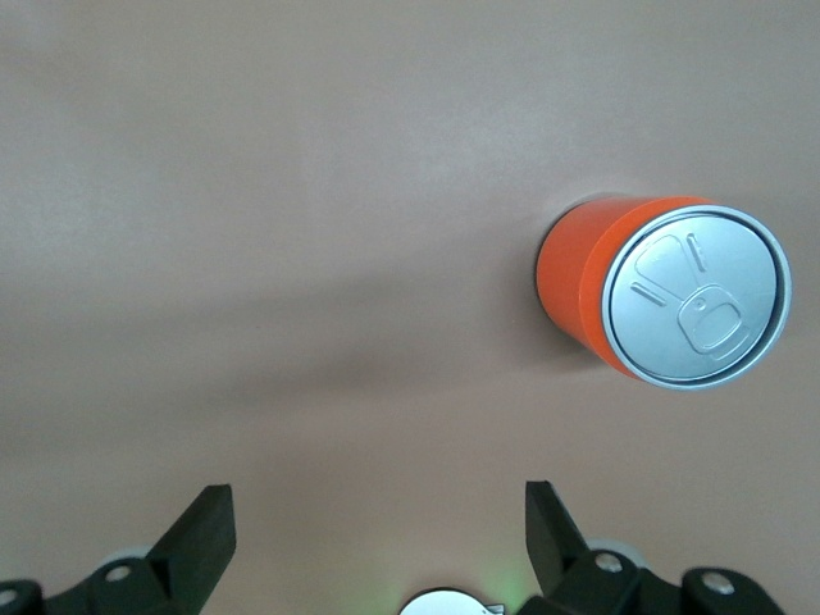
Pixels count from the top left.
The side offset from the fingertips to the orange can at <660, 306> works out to 229 millimeters right.
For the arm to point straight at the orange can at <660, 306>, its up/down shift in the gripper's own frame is 31 millimeters up.
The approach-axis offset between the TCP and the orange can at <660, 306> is 270 millimeters.
